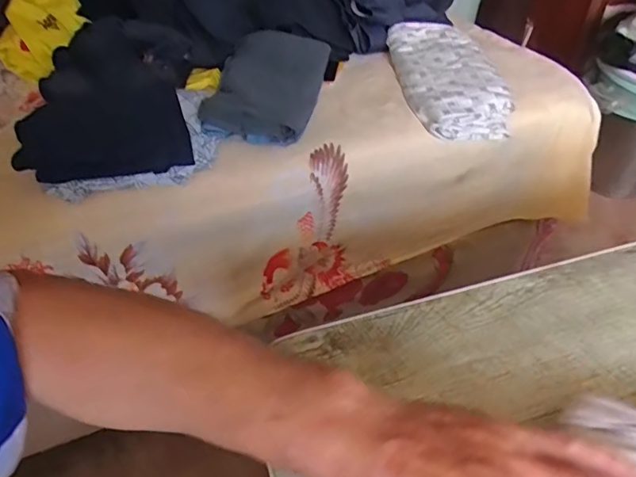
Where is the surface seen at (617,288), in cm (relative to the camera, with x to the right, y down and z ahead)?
(25.2, 4.2, 41.0)

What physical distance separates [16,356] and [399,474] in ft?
0.683

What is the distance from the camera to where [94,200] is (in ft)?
2.113

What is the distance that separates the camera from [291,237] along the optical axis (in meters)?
0.722

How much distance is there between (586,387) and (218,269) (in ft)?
1.649

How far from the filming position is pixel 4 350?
254mm

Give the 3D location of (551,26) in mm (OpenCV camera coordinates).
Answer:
(903, -820, 1879)

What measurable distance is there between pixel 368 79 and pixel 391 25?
0.121 metres

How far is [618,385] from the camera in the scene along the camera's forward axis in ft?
1.139

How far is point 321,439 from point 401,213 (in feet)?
1.825

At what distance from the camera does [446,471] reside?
0.231 meters

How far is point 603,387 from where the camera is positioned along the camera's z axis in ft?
1.137

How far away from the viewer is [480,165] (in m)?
0.761

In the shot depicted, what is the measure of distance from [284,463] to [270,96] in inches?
21.21

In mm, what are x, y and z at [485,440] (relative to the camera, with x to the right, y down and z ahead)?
(85, 103, 247)

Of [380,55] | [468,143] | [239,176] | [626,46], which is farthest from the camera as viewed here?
[626,46]

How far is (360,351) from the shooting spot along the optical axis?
14.49 inches

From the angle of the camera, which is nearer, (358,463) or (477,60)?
(358,463)

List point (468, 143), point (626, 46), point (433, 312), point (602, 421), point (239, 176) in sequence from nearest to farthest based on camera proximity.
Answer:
point (602, 421)
point (433, 312)
point (239, 176)
point (468, 143)
point (626, 46)

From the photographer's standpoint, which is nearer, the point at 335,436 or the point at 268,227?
the point at 335,436

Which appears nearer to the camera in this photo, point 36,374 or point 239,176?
point 36,374

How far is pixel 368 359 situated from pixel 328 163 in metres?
0.385

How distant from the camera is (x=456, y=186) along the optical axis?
2.546 feet
